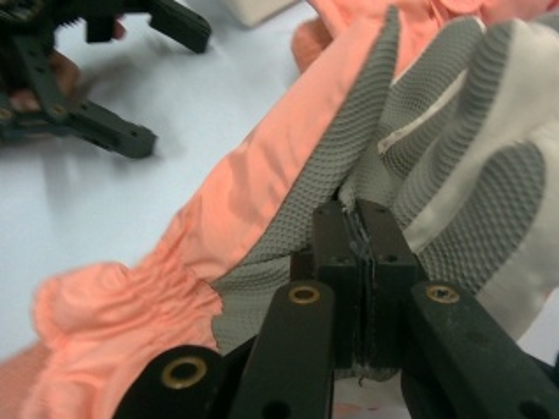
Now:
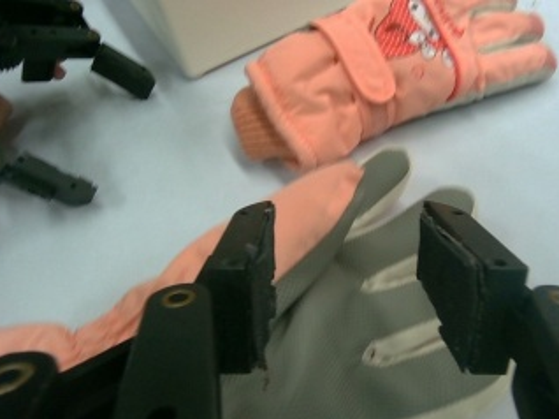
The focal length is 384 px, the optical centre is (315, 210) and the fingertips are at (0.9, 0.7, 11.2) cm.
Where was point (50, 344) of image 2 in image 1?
[111, 277]
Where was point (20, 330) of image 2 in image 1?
[84, 270]
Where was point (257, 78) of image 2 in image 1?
[317, 1]
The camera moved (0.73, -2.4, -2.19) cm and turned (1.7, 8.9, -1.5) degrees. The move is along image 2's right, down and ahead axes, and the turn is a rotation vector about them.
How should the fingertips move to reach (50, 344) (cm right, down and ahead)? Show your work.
In image 1: (111, 277)
Lens distortion: small
Corrected for the turn = (111, 277) rotated by (-1.7, -8.9, 1.5) degrees = (23, 290)
Shift in y = 290 - 344 = -54 px
Pixels from centre = 290 - 210 = 80 px
Depth = (focal length · move down - pixels from centre · move ahead) / shift = (384 · (-2.4) - 80 · (-2.19)) / (-54) = (-921.6 - (-175.2)) / (-54) = -746.4 / (-54) = 13.8 cm
Right of the camera ≈ -9.7 cm
Down from the camera ≈ 4.9 cm
From the fingertips = (right, down, depth) - fingertips = (-9.7, 4.9, 13.8) - (0.9, 0.7, 11.2) = (-10.6, 4.2, 2.6) cm
Would closing now pinch that exact spot? no
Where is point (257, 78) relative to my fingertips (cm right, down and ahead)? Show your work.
In image 1: (317, 1)
Lens distortion: small
Corrected for the turn = (317, 1) rotated by (-1.7, -8.9, 1.5) degrees = (263, 13)
Shift in y = 13 - 78 = -65 px
Pixels from centre = 13 - 210 = -197 px
Depth = (focal length · move down - pixels from centre · move ahead) / shift = (384 · (-2.4) - (-197) · (-2.19)) / (-65) = (-921.6 - 431.43) / (-65) = -1353.03 / (-65) = 20.8 cm
Right of the camera = (x - centre x) · depth / focal length = (257 - 315) · 20.8 / 384 = -3.1 cm
Down from the camera = (y - centre y) · depth / focal length = (78 - 210) · 20.8 / 384 = -7.1 cm
From the fingertips = (right, down, depth) - fingertips = (-3.1, -7.1, 20.8) - (0.9, 0.7, 11.2) = (-4.0, -7.8, 9.6) cm
Would closing now pinch that exact spot? no
